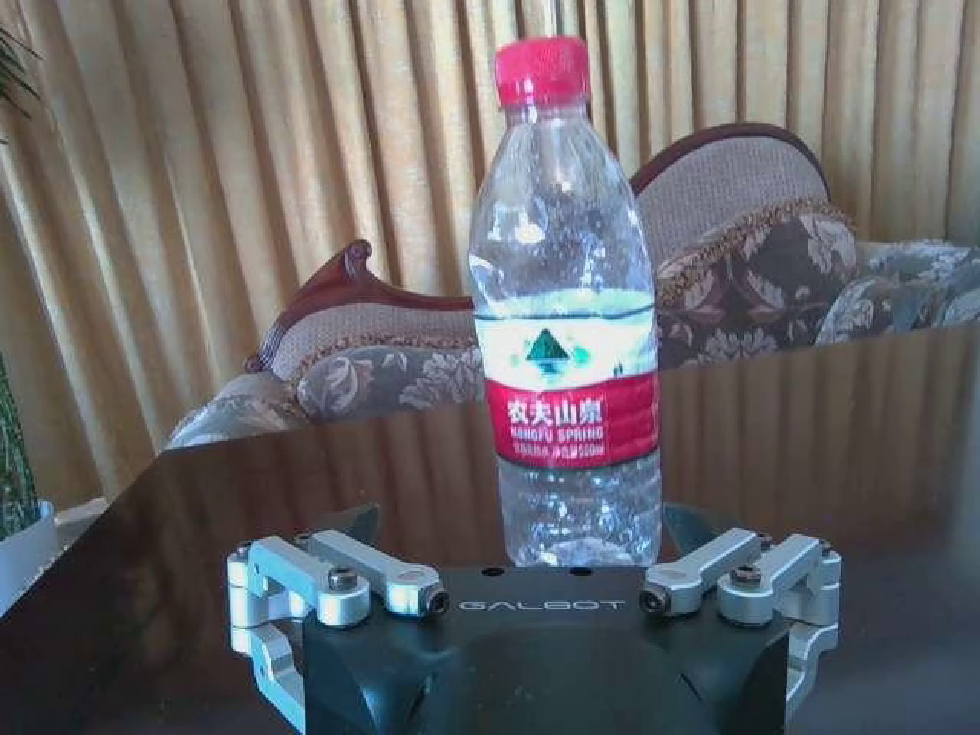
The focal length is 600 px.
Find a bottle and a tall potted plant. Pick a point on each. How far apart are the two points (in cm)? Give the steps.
Bottle: pixel (559, 256), depth ≈ 20.6 cm
Tall potted plant: pixel (28, 539), depth ≈ 148.0 cm
Difference in the image plane ≈ 125.4 cm
Depth difference = 148.0 - 20.6 = 127.4 cm
Total distance = sqrt(difference in the image plane^2 + depth difference^2) = sqrt(125.4^2 + 127.4^2) = 178.8 cm
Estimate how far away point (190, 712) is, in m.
0.219
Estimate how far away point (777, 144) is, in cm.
166.9
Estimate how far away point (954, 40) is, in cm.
223.7
